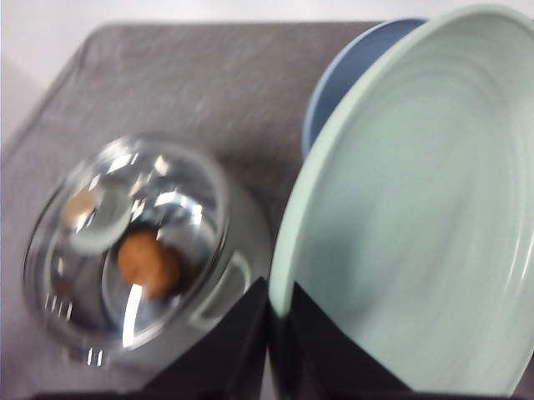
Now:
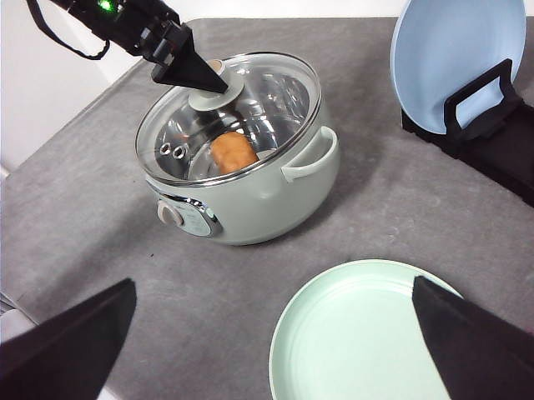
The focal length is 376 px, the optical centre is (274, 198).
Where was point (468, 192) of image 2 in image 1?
hidden
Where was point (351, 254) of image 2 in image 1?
hidden
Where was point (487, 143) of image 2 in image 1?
hidden
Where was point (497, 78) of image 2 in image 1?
hidden
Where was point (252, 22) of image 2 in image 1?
[169, 29]
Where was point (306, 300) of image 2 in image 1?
out of view
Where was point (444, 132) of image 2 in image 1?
hidden
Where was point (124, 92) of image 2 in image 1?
[36, 136]
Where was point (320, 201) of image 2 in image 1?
hidden
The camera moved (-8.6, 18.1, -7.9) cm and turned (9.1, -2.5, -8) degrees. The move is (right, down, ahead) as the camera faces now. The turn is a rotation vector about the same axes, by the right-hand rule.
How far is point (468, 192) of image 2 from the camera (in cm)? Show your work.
In image 1: hidden, so can't triangulate
Estimated depth ≈ 45.0 cm
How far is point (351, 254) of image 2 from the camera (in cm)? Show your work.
In image 1: hidden, so can't triangulate
Estimated depth ≈ 44.4 cm
